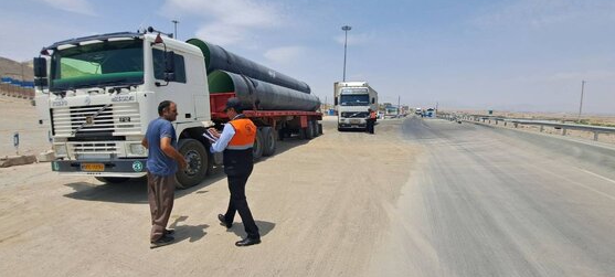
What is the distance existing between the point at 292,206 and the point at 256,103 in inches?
222

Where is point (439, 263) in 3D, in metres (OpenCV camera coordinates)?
(1.41, 1.33, 3.44)

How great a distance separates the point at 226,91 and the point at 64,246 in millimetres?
5896

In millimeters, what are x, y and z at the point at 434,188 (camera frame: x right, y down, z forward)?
(2659, 1039, 6751)

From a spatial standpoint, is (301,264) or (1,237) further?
(1,237)

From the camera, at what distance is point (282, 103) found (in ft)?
43.9

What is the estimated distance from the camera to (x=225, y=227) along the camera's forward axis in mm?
4517

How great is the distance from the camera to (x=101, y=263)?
3538 millimetres

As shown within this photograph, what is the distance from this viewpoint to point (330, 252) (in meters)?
3.75

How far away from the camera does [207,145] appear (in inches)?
292

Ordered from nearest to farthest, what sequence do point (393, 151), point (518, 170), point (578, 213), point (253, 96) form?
point (578, 213), point (518, 170), point (253, 96), point (393, 151)

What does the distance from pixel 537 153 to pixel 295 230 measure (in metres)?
10.7

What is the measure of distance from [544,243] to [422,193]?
2482mm

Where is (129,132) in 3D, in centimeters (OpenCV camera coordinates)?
(-307, -10, 573)

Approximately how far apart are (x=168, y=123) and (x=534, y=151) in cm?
1255

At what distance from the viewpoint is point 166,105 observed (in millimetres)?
4040

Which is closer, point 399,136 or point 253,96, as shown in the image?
point 253,96

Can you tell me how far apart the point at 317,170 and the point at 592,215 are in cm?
562

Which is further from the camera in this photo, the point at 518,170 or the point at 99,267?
the point at 518,170

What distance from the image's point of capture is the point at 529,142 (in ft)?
43.2

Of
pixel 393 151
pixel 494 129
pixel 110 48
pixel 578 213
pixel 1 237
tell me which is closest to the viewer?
pixel 1 237

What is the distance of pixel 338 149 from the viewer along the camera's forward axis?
1325 centimetres

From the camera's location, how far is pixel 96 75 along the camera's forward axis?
19.6 ft
